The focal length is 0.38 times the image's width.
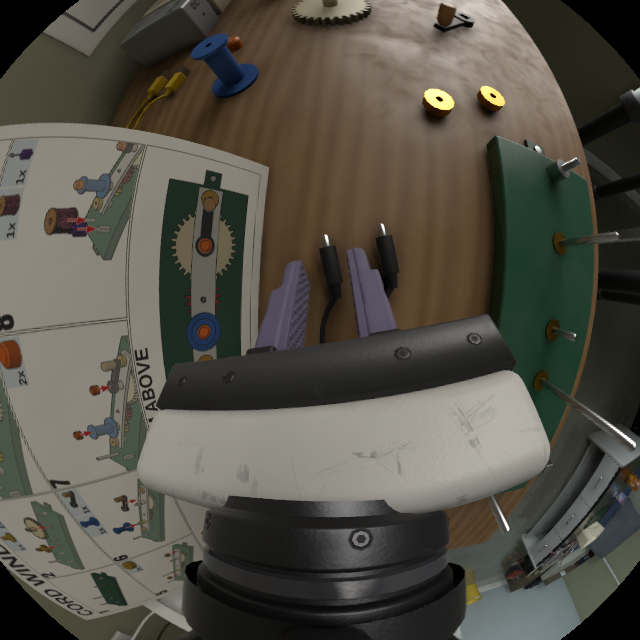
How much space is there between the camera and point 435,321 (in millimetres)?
164

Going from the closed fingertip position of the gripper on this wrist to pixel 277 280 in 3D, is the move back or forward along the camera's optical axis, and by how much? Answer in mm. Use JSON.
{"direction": "forward", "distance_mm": 27}

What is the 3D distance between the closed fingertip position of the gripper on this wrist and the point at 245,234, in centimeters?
6.3

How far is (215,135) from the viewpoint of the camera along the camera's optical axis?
0.533 feet

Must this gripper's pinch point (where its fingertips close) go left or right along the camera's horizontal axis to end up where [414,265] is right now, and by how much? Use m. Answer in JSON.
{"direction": "right", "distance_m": 0.062}

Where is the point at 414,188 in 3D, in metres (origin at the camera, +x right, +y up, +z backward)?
(0.069, 0.096, -0.149)

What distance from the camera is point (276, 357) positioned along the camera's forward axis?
7.0 cm

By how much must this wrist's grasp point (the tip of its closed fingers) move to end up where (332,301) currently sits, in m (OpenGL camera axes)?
(0.004, -0.020, -0.016)

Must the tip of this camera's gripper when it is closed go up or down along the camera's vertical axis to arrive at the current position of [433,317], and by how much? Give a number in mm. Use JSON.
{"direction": "down", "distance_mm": 31}

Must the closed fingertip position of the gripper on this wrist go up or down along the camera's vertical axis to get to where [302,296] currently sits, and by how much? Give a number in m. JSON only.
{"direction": "down", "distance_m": 0.020}

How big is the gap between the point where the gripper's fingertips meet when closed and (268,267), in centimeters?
5.1

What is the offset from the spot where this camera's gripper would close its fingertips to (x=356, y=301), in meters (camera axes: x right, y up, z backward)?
(0.011, -0.025, 0.048)

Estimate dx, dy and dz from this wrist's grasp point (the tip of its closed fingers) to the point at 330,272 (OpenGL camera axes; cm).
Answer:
(0.2, -0.1, -0.9)

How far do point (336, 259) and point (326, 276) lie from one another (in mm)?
13

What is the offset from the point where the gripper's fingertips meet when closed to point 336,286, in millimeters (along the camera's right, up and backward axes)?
(6, -10, -12)

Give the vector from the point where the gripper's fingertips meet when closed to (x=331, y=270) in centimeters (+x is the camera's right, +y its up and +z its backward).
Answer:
(0.3, 0.0, -0.8)

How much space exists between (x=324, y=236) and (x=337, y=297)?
1.68 inches

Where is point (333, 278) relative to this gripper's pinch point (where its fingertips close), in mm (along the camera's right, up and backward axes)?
(4, -5, -9)

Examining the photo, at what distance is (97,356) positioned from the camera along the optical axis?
0.293 ft
